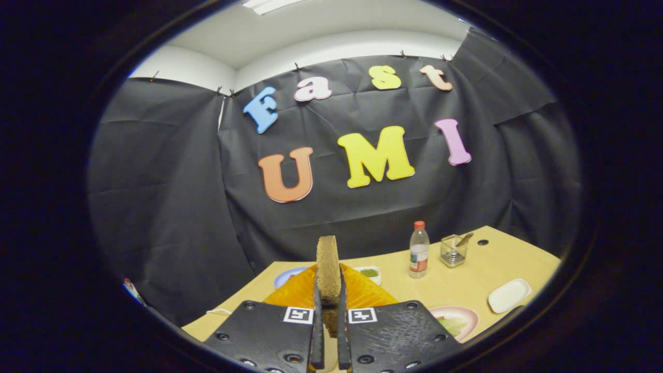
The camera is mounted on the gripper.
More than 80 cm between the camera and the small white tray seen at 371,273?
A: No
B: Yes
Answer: A
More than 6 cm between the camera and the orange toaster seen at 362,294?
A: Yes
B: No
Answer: A
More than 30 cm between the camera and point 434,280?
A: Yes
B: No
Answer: A
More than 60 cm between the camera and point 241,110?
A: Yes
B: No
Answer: A
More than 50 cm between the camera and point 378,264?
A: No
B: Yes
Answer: B
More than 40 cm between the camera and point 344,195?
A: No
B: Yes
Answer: B
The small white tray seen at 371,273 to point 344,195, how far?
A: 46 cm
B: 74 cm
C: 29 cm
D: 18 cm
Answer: A
